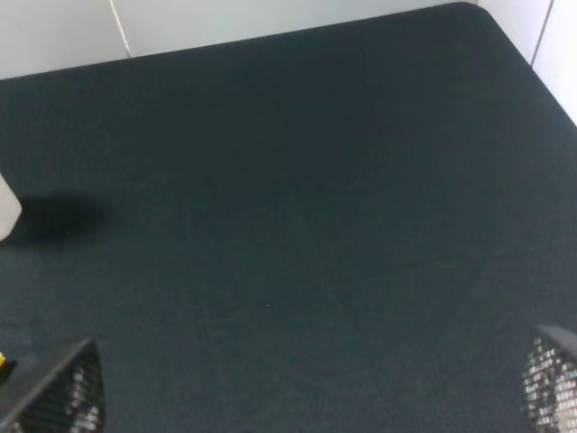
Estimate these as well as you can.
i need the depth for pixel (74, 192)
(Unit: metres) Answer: Looks like 0.511 m.
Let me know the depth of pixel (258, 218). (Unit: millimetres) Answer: Pixel (258, 218) sits about 475 mm away.
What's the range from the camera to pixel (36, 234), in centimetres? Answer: 48.1 cm, roughly.
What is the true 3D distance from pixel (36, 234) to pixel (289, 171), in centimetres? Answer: Looks like 22.9 cm.
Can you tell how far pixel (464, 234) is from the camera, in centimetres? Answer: Estimated at 44.8 cm.
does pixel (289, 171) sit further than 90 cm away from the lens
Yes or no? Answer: no
